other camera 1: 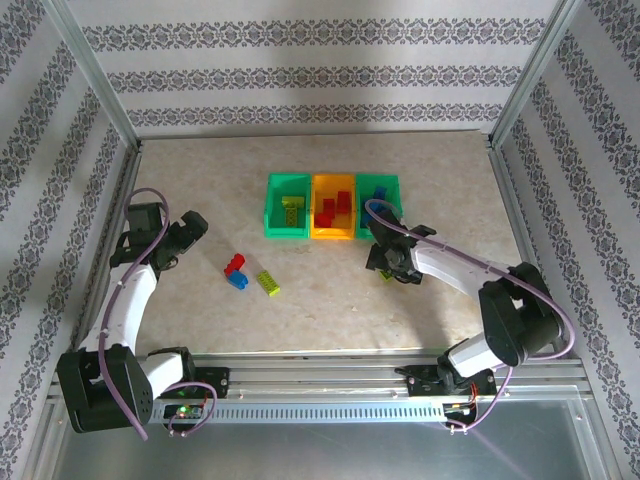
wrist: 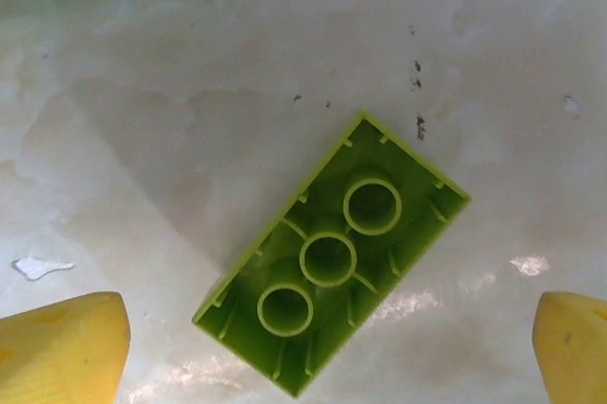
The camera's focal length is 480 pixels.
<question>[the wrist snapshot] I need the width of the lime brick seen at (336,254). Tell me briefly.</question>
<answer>The width of the lime brick seen at (336,254) is 0.031 m.</answer>
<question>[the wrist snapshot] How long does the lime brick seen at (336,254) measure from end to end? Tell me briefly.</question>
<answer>Measured end to end, the lime brick seen at (336,254) is approximately 0.063 m.</answer>
